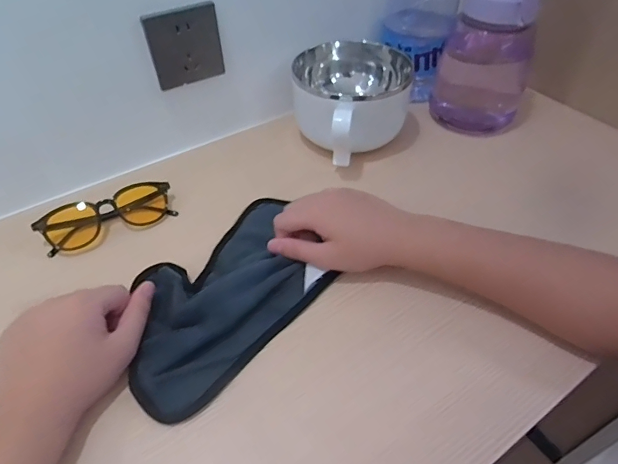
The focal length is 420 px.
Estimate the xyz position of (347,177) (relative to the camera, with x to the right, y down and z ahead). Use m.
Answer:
(0.048, -0.068, 0.534)

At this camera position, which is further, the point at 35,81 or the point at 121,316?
the point at 35,81

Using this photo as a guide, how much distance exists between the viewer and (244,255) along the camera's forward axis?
17.01 inches

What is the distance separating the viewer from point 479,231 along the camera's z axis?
15.63 inches

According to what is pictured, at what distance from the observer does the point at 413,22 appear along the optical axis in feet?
1.999

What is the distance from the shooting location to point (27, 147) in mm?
858

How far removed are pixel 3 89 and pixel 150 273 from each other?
65.5cm

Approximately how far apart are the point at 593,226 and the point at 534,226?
0.086 meters

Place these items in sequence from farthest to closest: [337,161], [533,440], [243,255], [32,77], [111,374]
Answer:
[533,440], [32,77], [337,161], [243,255], [111,374]

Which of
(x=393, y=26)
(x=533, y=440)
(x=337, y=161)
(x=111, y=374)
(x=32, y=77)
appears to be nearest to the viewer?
(x=111, y=374)

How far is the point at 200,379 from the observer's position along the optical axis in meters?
0.353

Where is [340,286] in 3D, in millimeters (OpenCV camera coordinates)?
(31, 54, 418)

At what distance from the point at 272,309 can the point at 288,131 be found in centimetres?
30.0

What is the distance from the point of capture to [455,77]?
0.649 metres

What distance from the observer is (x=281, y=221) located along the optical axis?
429 mm

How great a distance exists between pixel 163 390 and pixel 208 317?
0.068 metres

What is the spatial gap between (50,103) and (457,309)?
885 mm

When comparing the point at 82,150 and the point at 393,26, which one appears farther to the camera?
the point at 82,150

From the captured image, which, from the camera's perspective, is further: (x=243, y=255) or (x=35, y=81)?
(x=35, y=81)

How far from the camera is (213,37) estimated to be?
1.651ft

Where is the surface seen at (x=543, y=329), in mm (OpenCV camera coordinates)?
(206, 85, 372)

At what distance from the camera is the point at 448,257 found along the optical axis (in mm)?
392

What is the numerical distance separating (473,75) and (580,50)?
18.5cm
